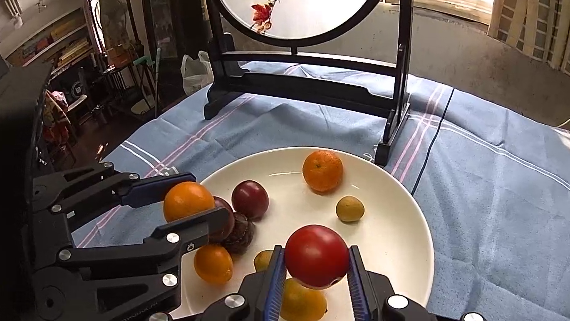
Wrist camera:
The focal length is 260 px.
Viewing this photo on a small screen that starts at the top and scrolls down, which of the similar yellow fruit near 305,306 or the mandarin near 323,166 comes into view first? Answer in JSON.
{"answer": "the mandarin"}
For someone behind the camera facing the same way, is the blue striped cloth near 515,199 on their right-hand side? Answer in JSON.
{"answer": "yes"}
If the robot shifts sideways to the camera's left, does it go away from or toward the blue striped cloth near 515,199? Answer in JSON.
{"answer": "away from"}
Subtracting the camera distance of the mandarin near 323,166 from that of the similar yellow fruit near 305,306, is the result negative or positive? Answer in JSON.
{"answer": "negative"}
